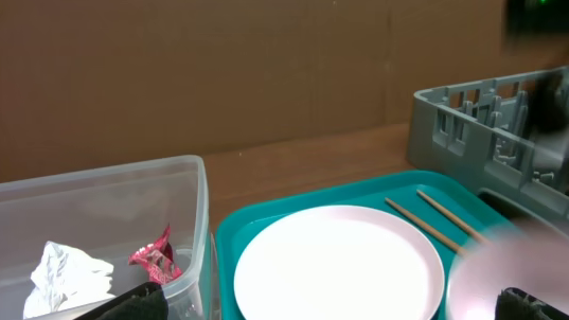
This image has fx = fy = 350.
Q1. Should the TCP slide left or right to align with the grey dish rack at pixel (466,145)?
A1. Right

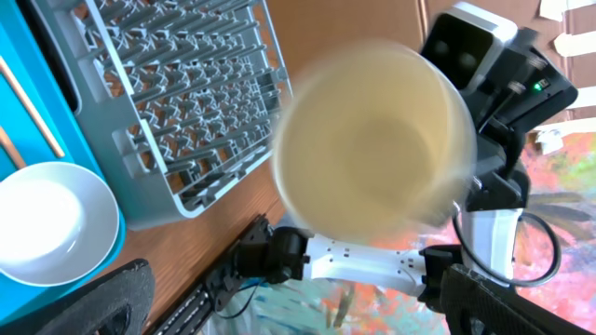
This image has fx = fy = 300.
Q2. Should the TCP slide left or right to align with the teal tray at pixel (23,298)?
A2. Left

